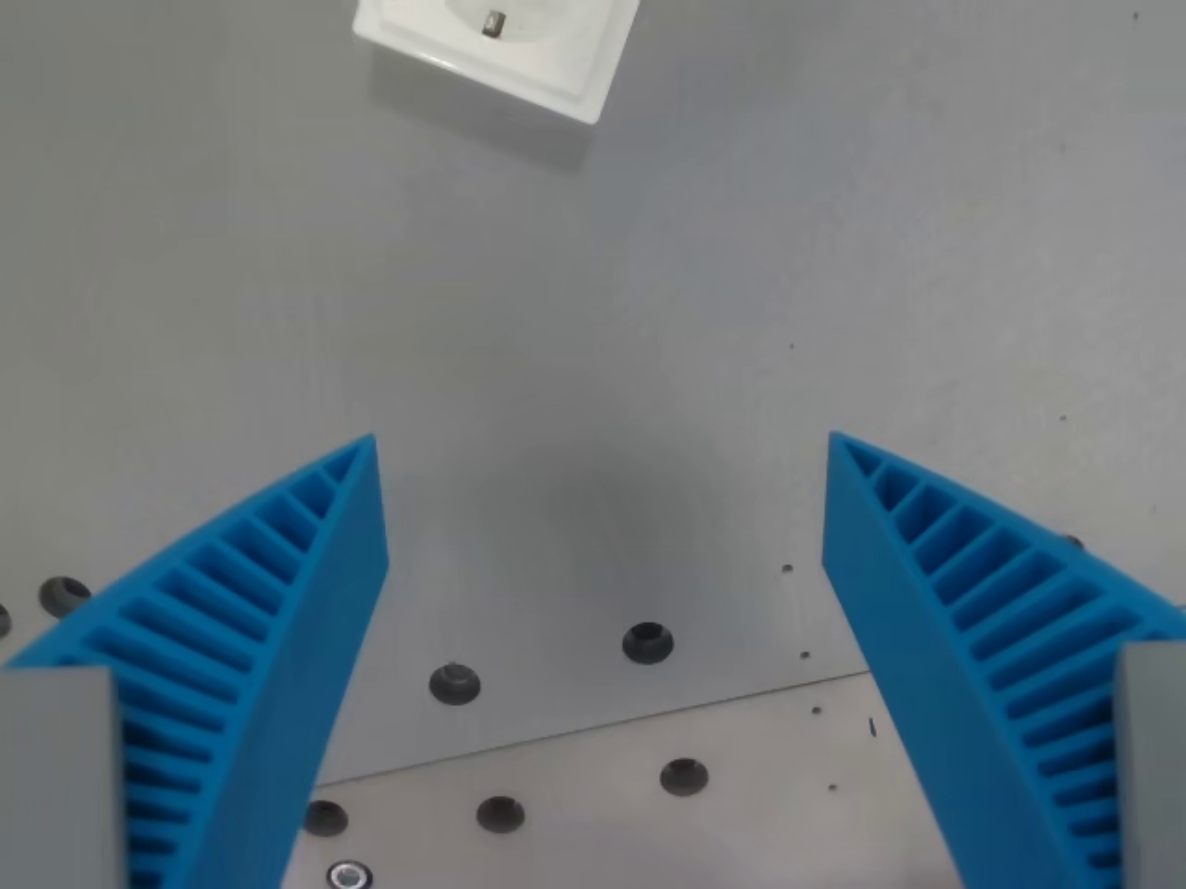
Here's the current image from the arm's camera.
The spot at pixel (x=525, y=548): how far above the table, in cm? 0.0 centimetres
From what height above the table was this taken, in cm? 32.6 centimetres
